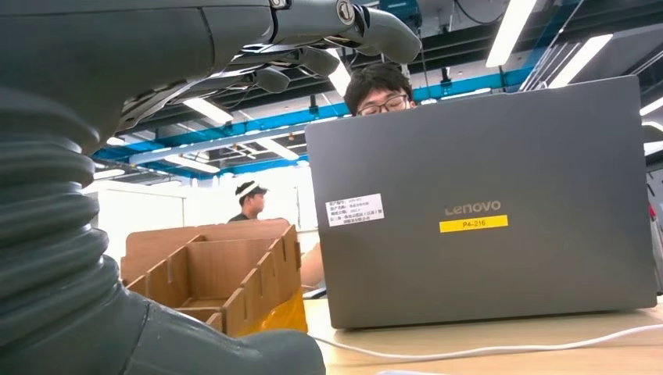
From the camera, how far is the spot at [152, 254]? Reply in plain English. -> Approximately 33.2 cm.
Give me the range from the camera to the spot at [496, 99]. Reply in plain English. -> Close to 32.7 cm.
How far is the spot at [231, 255] from me, looking through this camera? Reply in plain English. -> 30.0 cm.
Report the point-to-point distance between the spot at [496, 99] and the spot at [231, 255]. Reply in plain English. -> That's roughly 29.1 cm.
